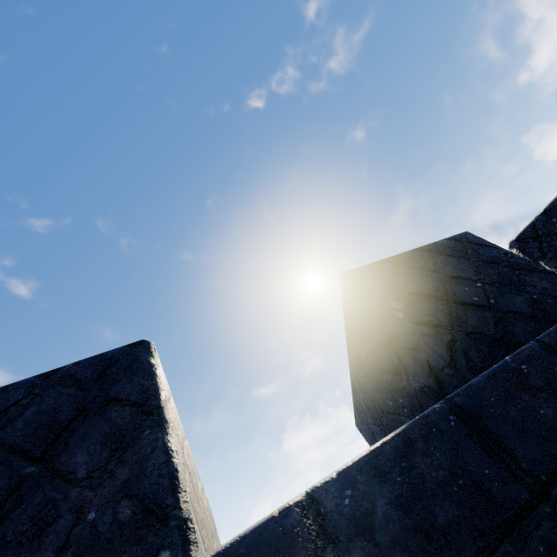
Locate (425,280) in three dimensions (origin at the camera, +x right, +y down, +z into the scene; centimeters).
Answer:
(95, 1, 181)

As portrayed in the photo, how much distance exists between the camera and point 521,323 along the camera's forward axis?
60.0 inches

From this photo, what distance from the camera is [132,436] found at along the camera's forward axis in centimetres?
103

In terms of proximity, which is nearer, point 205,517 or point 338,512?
point 338,512

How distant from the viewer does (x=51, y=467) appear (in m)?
0.95

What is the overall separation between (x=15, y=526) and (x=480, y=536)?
1268 mm

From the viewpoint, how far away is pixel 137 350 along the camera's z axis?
4.39ft

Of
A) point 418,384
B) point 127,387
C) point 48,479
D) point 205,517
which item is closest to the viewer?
point 48,479

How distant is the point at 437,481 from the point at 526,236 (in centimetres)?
326

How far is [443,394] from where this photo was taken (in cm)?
136

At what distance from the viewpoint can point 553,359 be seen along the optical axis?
1.01 m

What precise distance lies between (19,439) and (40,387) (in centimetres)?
21

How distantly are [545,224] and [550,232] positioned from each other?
0.11 metres

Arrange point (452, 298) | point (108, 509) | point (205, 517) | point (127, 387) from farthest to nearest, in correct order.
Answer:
point (452, 298) > point (205, 517) > point (127, 387) > point (108, 509)

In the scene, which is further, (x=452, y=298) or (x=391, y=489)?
(x=452, y=298)

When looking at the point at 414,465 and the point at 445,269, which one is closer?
the point at 414,465

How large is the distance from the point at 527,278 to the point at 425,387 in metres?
1.13

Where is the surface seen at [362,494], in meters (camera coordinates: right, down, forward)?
(0.21, 0.53, 0.68)

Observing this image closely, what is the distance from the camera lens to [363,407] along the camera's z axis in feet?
6.77

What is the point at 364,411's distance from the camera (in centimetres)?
207

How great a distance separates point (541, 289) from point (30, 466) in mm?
2698

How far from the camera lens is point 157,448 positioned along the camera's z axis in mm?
1004

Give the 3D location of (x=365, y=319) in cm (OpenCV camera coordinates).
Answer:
(55, 26, 174)
